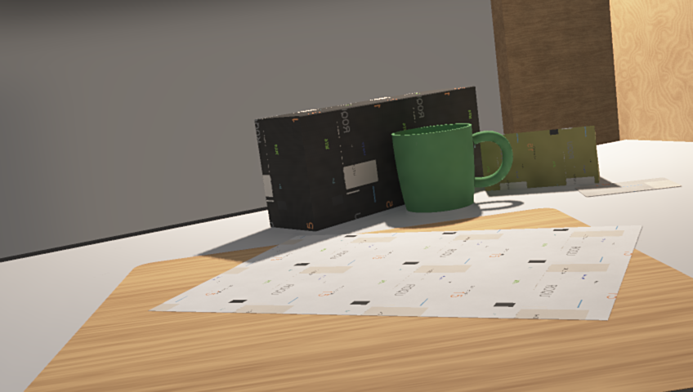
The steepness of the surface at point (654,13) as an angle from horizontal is 90°.
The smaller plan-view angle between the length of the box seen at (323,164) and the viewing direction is 49°.
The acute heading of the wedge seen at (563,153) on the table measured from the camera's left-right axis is 19°.
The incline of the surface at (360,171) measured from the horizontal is 90°.
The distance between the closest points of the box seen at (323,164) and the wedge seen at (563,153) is 24 mm.
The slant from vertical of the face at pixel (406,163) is 3°.
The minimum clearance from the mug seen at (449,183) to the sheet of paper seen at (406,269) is 82 mm.
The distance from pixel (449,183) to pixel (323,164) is 120 mm.
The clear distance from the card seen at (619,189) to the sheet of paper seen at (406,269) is 124 mm.
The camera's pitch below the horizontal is 9°.
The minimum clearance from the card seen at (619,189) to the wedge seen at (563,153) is 13 mm.
